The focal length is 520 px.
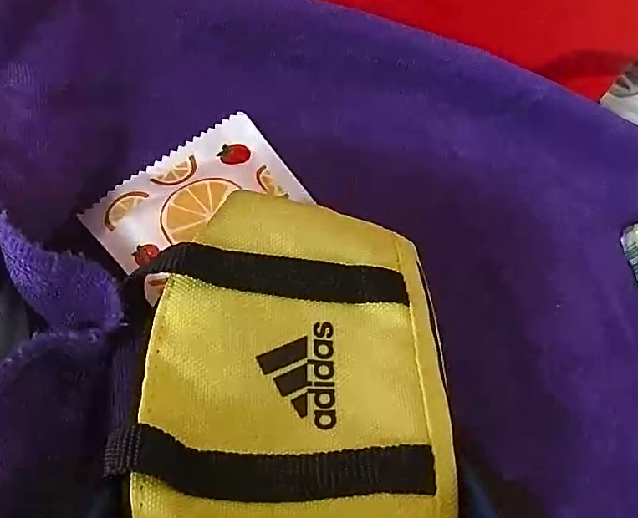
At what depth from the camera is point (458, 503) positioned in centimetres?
9.4

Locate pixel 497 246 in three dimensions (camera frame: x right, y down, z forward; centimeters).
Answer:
(6.8, -0.5, 18.9)

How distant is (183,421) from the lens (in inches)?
3.70

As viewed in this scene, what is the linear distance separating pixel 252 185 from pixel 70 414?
89 mm

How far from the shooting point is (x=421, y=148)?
0.633ft

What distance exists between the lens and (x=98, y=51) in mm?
140

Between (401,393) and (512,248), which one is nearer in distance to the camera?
(401,393)

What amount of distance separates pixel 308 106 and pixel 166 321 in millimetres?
103

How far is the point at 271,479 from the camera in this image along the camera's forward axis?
0.09 metres

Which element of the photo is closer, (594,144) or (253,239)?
(253,239)

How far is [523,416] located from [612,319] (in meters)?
0.07

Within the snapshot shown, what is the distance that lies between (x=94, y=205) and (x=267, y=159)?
57 millimetres

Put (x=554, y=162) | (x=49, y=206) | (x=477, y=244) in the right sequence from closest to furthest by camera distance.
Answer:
(x=49, y=206), (x=477, y=244), (x=554, y=162)

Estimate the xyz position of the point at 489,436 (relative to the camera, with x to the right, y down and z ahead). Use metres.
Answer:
(0.056, 0.057, 0.155)

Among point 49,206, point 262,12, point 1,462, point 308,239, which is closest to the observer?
point 1,462

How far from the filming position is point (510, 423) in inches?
6.28

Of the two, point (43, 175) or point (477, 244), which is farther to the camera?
point (477, 244)

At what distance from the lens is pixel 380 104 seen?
0.19m

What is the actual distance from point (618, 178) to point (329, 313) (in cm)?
19.4

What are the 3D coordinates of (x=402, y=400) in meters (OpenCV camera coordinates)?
(0.018, 0.030, 0.106)

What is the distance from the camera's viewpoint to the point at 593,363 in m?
0.18

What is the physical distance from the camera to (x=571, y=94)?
204mm

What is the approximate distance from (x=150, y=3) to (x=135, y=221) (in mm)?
76
